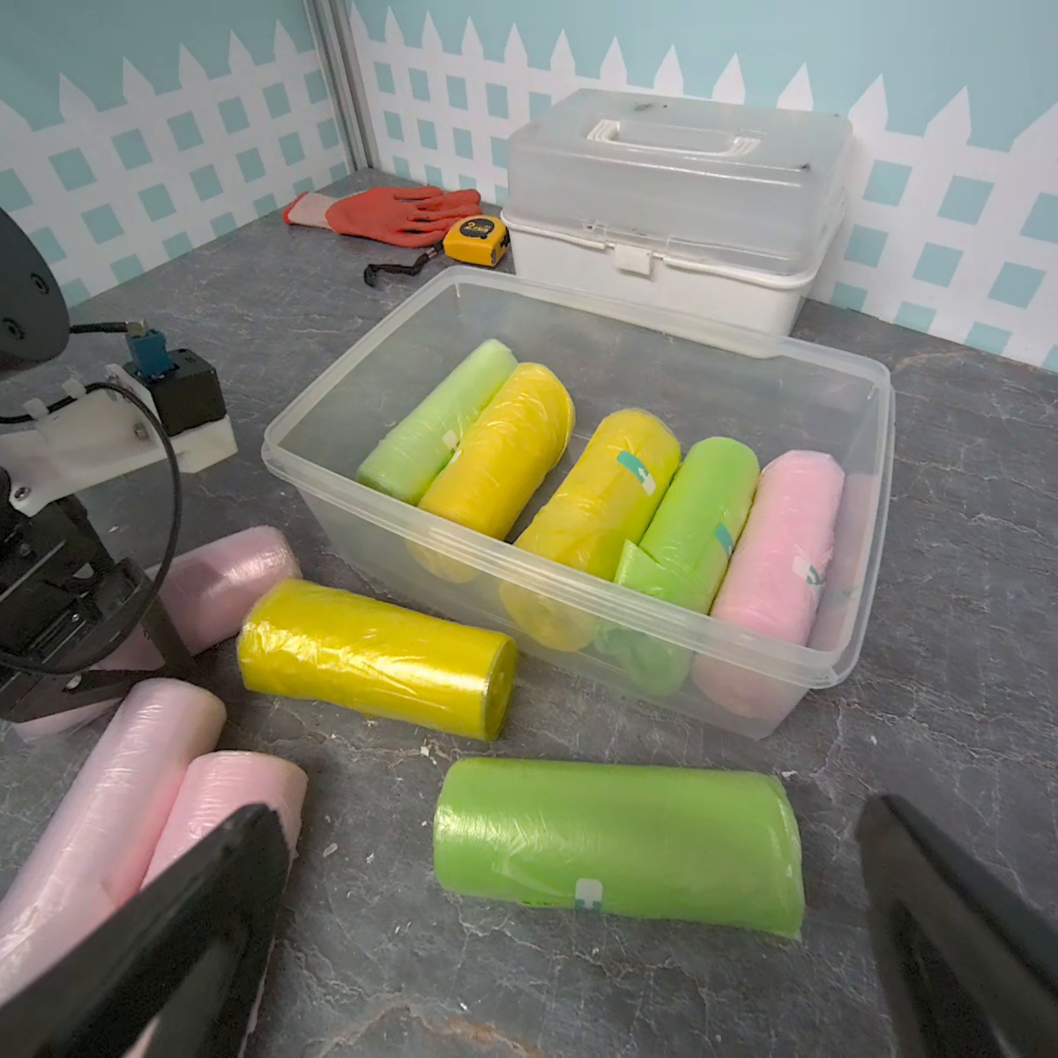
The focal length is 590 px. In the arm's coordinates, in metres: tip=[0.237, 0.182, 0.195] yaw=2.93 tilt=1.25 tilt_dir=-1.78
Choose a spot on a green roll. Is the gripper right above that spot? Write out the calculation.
Green roll: at (617, 842)
Going straight down, the gripper lands at: (579, 1022)
Gap right in the image: about 0.016 m
Gap up in the image: about 0.048 m
Image right, in the arm's axes = (cos(yaw), sin(yaw)) = (cos(2.93), sin(2.93)) = (-0.978, 0.210)
Image up, in the arm's axes = (-sin(yaw), cos(yaw)) = (-0.210, -0.978)
Move = gap right * image right + gap up * image up = 0.016 * (-0.978, 0.210) + 0.048 * (-0.210, -0.978) = (-0.026, -0.044) m
Goal = tip + move = (0.237, 0.182) + (-0.026, -0.044) = (0.211, 0.138) m
Distance to move = sqrt((-0.026)^2 + (-0.044)^2) = 0.051 m
Lined up (within 0.02 m)? 0.051 >= 0.02, so no
